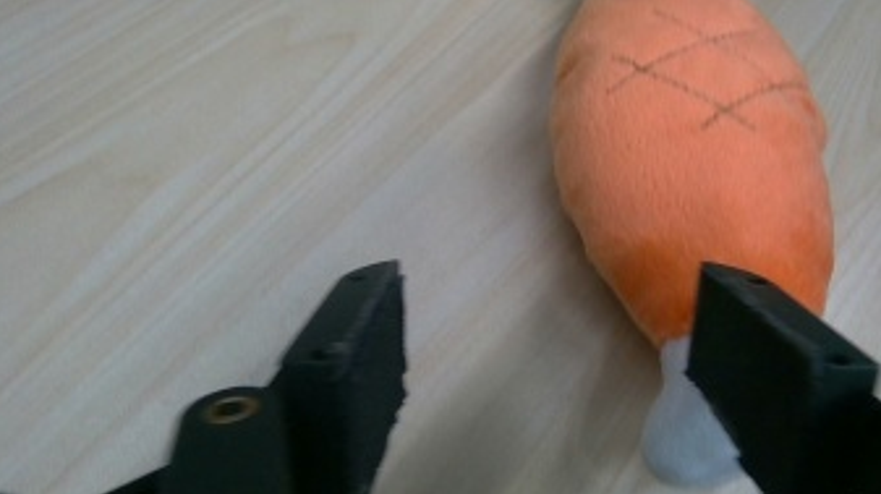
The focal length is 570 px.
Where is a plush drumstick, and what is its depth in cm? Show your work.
Position in the image: (688, 129)
Edge pixels: (577, 224), (830, 207)
Apparent size = sqrt((830 - 577)^2 + (224 - 207)^2) = 254 px
Real size ≈ 6.1 cm
Distance from the camera = focal length * real size / apparent size = 570 * 6.1 / 254 = 13.7 cm
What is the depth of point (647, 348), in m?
0.166
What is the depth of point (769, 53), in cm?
15.1
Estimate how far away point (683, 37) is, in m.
0.149
